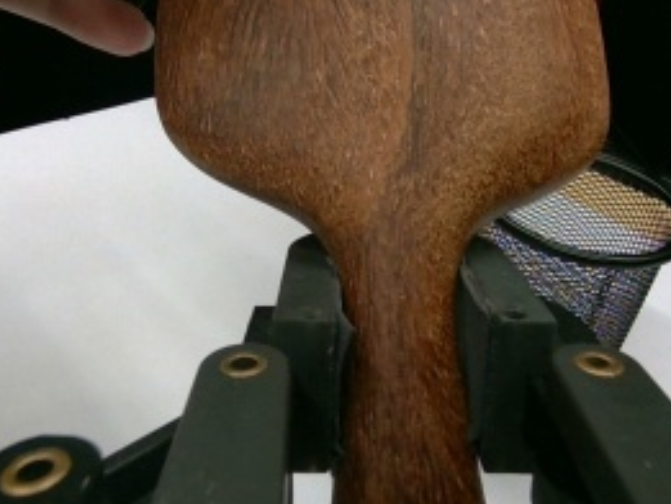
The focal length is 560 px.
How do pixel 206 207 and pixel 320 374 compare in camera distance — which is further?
pixel 206 207

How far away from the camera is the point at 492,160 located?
0.076 meters

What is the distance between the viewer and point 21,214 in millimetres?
371

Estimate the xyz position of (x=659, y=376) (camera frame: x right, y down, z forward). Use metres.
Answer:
(0.167, 0.064, 0.285)

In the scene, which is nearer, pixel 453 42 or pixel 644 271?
pixel 453 42

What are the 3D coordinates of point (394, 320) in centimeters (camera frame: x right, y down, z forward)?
(0.8, 0.9, 7.4)

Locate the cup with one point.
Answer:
[600,245]

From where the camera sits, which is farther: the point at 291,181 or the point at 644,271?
the point at 644,271

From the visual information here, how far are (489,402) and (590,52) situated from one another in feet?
0.170

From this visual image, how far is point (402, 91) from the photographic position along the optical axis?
2.98 inches

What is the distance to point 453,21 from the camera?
0.077 meters

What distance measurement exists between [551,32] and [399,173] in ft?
0.101

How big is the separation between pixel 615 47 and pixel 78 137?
1570 millimetres

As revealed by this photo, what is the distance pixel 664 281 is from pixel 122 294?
0.329 metres

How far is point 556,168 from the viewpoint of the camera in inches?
3.11

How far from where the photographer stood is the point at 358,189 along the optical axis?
0.075m

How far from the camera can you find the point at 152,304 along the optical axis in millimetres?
311

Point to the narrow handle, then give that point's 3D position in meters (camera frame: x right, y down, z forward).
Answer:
(404, 361), at (0.009, 0.014, 0.073)

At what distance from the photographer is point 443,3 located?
77 mm
